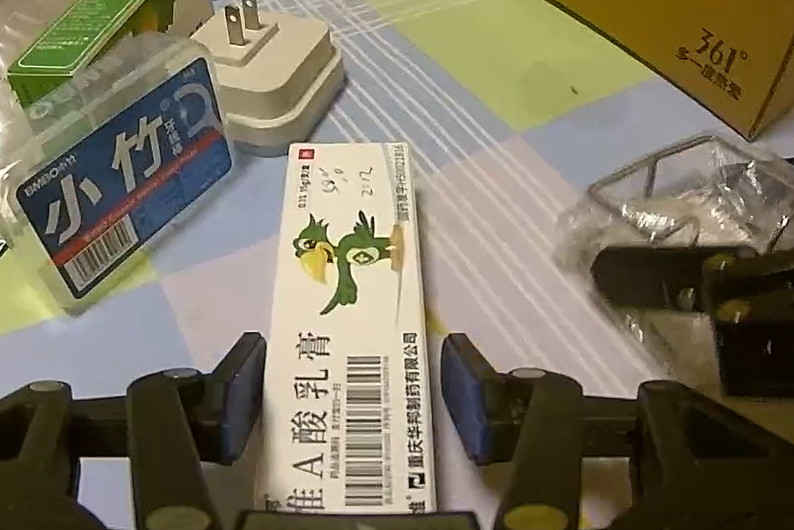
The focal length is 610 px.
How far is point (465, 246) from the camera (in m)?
0.20
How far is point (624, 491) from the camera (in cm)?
13.6
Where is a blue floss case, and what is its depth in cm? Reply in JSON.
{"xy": [126, 192], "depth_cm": 17.7}
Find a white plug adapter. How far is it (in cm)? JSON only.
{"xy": [274, 85], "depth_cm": 21.6}
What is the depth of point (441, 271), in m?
0.19
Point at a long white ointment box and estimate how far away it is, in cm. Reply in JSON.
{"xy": [356, 274], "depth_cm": 15.6}
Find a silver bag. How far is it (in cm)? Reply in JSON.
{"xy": [11, 2], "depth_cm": 22.3}
